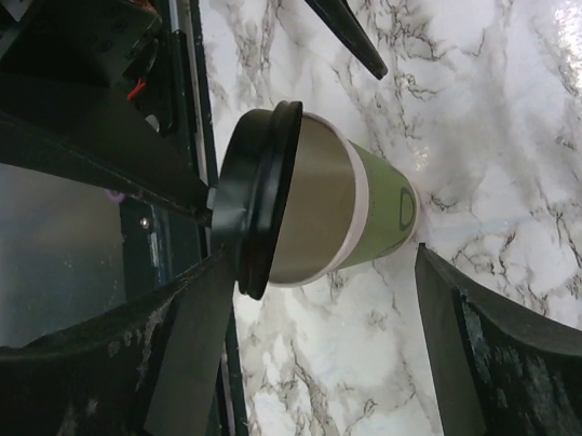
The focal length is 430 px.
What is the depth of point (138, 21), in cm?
16.3
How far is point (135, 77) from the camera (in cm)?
46.1
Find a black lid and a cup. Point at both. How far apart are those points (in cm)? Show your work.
Black lid: at (257, 166), depth ≈ 15.9 cm
Cup: at (351, 214), depth ≈ 19.3 cm
Difference in the image plane ≈ 4.0 cm
Depth difference = 19.3 − 15.9 = 3.4 cm
Straight-line distance = √(difference in the image plane² + depth difference²) = √(4.0² + 3.4²) = 5.2 cm
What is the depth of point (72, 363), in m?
0.061
